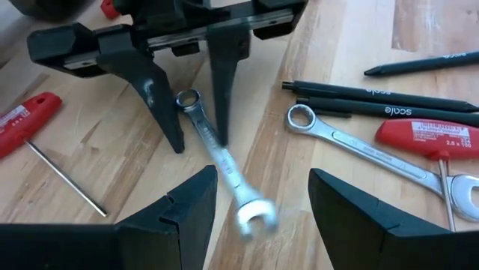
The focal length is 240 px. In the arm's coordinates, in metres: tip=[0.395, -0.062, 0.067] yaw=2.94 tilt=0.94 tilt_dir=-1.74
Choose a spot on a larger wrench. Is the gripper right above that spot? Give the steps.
Larger wrench: pixel (359, 146)
Spot straight below the gripper: (261, 217)
Error right in the picture ≈ 0.073 m
Error up in the picture ≈ 0.048 m
Picture right, in the arm's axes = (cos(yaw), sin(yaw)) = (cos(2.94), sin(2.94)) = (-0.980, 0.200)
Picture up, in the arm's axes = (-sin(yaw), cos(yaw)) = (-0.200, -0.980)
Move = error right * picture right + error up * picture up = 0.073 * (-0.980, 0.200) + 0.048 * (-0.200, -0.980) = (-0.081, -0.032) m
Target = tip + move = (0.395, -0.062) + (-0.081, -0.032) = (0.314, -0.094) m
Distance to move = sqrt((-0.081)^2 + (-0.032)^2) = 0.087 m
Lined up (within 0.02 m)? 0.087 >= 0.02, so no
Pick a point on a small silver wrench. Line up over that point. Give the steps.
Small silver wrench: pixel (224, 165)
Spot straight below the gripper: (261, 217)
Error right in the picture ≈ -0.026 m
Error up in the picture ≈ 0.038 m
Picture right, in the arm's axes = (cos(yaw), sin(yaw)) = (cos(2.94), sin(2.94)) = (-0.980, 0.200)
Picture up, in the arm's axes = (-sin(yaw), cos(yaw)) = (-0.200, -0.980)
Move = error right * picture right + error up * picture up = -0.026 * (-0.980, 0.200) + 0.038 * (-0.200, -0.980) = (0.018, -0.042) m
Target = tip + move = (0.395, -0.062) + (0.018, -0.042) = (0.413, -0.104) m
Distance to move = sqrt(0.018^2 + (-0.042)^2) = 0.046 m
Already lined up (within 0.02 m)? 0.046 >= 0.02, so no
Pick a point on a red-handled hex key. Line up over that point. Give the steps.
Red-handled hex key: pixel (27, 123)
Spot straight below the gripper: (261, 217)
Error right in the picture ≈ -0.184 m
Error up in the picture ≈ 0.071 m
Picture right, in the arm's axes = (cos(yaw), sin(yaw)) = (cos(2.94), sin(2.94)) = (-0.980, 0.200)
Picture up, in the arm's axes = (-sin(yaw), cos(yaw)) = (-0.200, -0.980)
Move = error right * picture right + error up * picture up = -0.184 * (-0.980, 0.200) + 0.071 * (-0.200, -0.980) = (0.166, -0.106) m
Target = tip + move = (0.395, -0.062) + (0.166, -0.106) = (0.561, -0.168) m
Distance to move = sqrt(0.166^2 + (-0.106)^2) = 0.197 m
Already lined up (within 0.02 m)? 0.197 >= 0.02, so no
